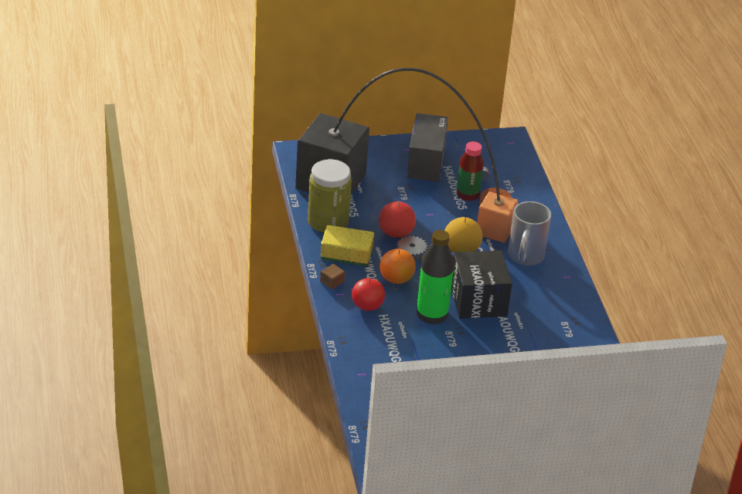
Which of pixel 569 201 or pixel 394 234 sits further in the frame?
pixel 569 201

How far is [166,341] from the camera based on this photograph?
4361 mm

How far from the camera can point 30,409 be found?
13.629ft

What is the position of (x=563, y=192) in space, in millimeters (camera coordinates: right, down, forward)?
(517, -147, 4924)

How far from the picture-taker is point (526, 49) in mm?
5471

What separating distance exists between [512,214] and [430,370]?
819 millimetres

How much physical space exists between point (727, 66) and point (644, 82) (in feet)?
0.929

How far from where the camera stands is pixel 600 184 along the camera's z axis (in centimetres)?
496.2

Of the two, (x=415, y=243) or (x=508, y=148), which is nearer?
(x=415, y=243)

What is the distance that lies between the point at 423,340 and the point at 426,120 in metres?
0.585

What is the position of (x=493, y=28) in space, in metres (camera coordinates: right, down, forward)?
(0.260, -0.466, 3.884)

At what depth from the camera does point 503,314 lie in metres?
3.324

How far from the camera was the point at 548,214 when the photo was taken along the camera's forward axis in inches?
134.84

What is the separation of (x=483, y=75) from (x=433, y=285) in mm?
849

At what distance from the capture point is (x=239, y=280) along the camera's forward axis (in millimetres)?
4554

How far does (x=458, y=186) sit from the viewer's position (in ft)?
11.775

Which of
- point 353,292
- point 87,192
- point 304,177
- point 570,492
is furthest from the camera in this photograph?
point 87,192
